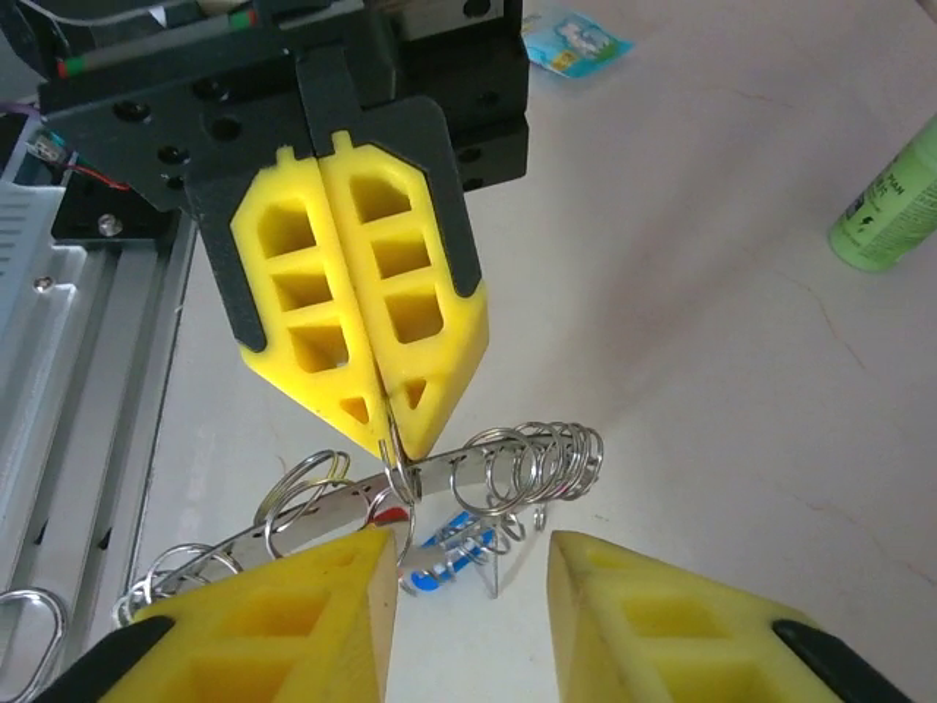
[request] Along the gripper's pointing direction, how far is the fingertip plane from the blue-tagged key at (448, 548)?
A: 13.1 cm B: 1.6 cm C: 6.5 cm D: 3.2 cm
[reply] A: 13.1 cm
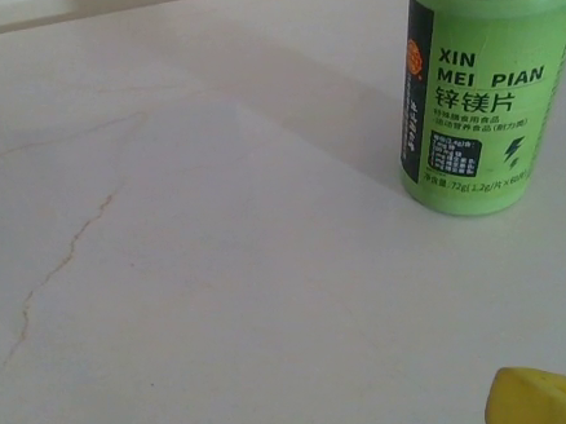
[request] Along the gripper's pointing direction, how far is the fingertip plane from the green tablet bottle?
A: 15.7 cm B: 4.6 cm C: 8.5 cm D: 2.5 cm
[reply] C: 8.5 cm
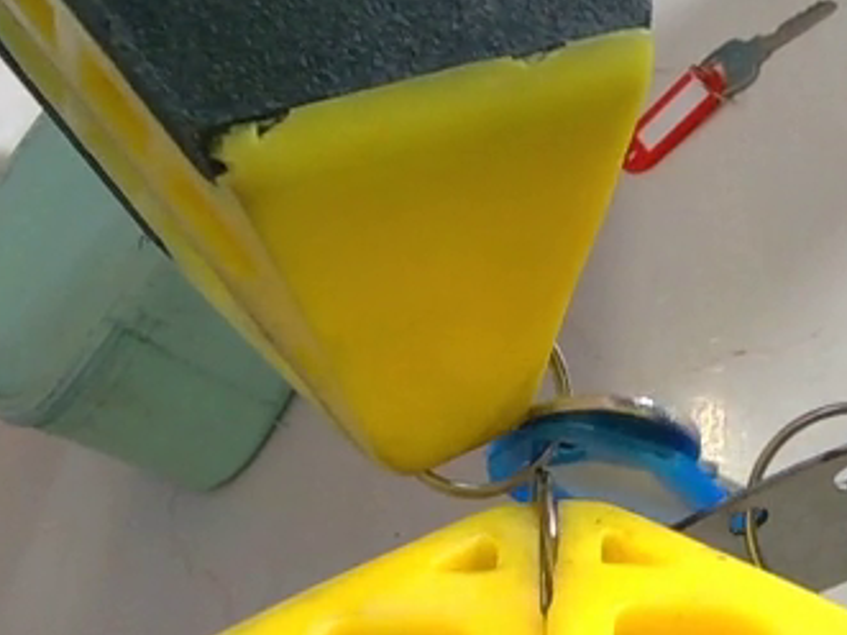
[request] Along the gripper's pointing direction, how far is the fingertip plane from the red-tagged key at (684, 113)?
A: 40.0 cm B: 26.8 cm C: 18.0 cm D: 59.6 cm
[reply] B: 26.8 cm
